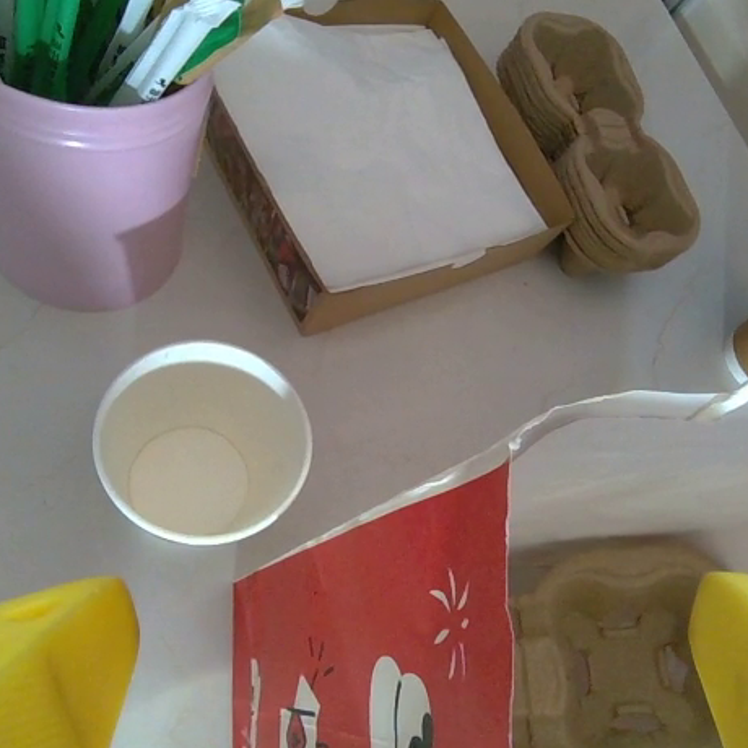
sideways offset of the kraft box located at (264, 225) from fingertips	left: 3 inches
forward reach from the jaw tips to the kraft box located at (264, 225)	13 inches
remaining TCP advance to the open paper cup located at (202, 441)	9 inches
TCP delta to the pink cup located at (85, 192)	left: 5 inches; up: 1 inch; forward: 8 inches
left or right from the jaws to the open paper cup located at (202, 441)	left
